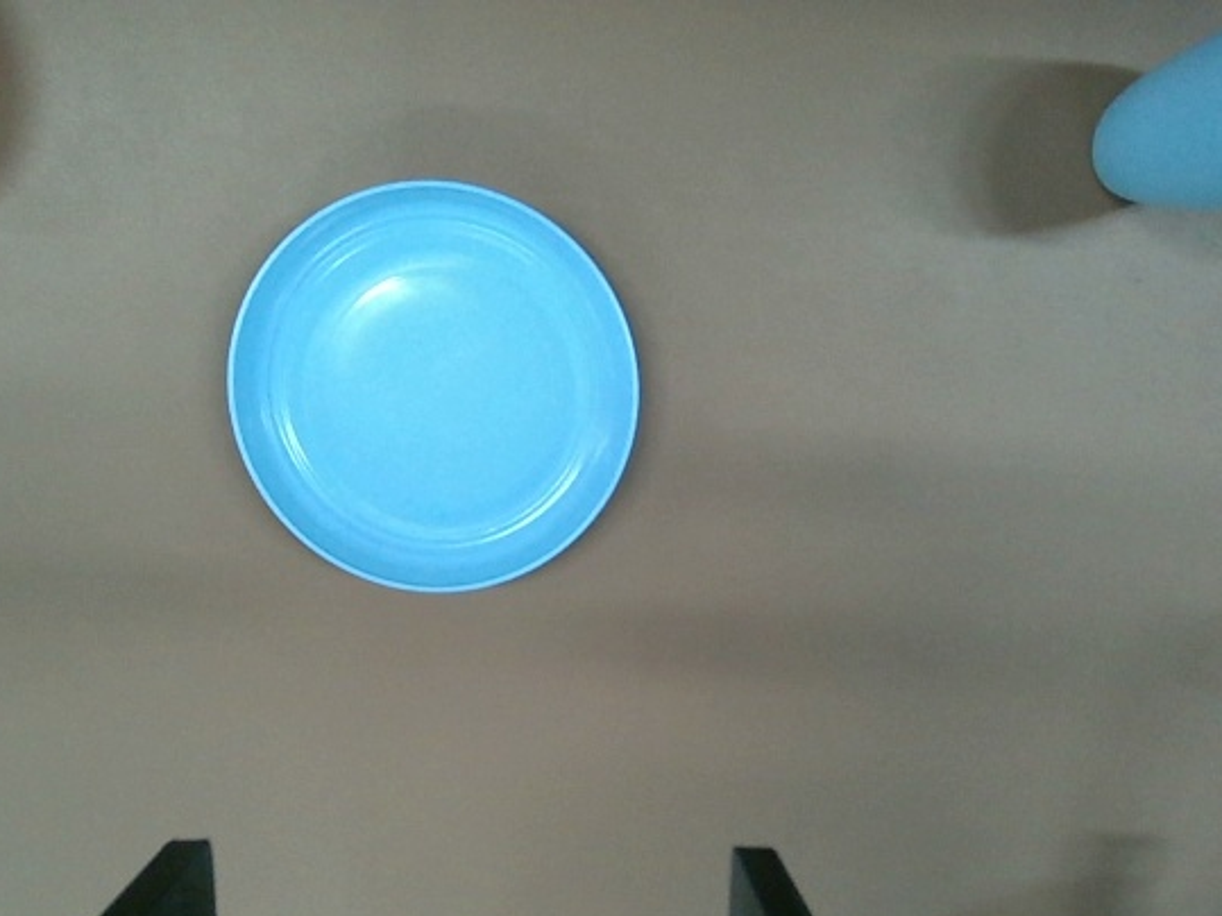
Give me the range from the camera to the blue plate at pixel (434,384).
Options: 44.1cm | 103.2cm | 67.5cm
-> 44.1cm
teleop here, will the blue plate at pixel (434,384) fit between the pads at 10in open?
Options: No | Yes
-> Yes
